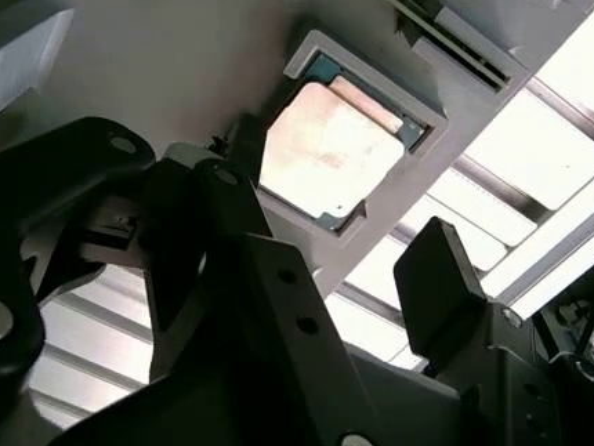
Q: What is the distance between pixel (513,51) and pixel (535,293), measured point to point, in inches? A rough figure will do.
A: ~5 in
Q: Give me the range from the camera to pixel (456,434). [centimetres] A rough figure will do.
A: ~8 cm
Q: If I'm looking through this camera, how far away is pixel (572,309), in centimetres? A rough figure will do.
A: ~132 cm
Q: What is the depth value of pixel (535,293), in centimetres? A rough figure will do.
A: ~25 cm
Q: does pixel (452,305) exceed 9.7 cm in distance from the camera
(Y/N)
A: Y
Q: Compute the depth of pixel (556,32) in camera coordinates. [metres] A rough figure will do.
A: ~0.18 m
